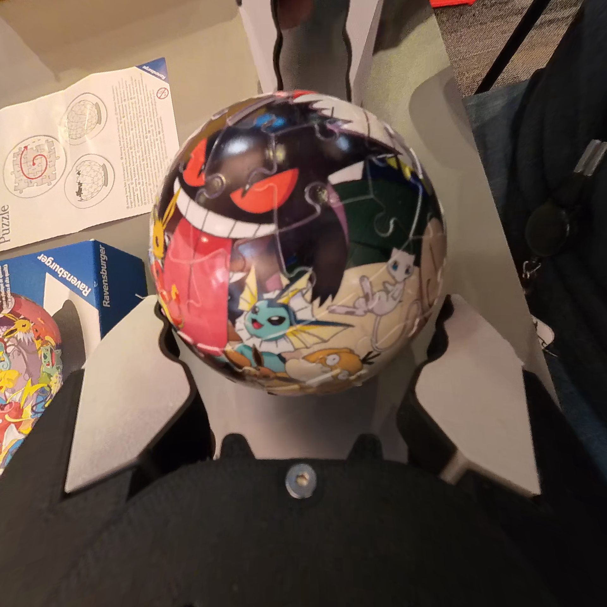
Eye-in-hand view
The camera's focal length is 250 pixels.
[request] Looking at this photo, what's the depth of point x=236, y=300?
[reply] 0.072 m
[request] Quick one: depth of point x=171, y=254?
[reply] 0.077 m
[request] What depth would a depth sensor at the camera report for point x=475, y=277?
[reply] 0.184 m
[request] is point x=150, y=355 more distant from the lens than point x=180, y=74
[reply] no
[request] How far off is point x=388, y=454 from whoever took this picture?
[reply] 0.175 m
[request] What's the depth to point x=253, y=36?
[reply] 0.166 m
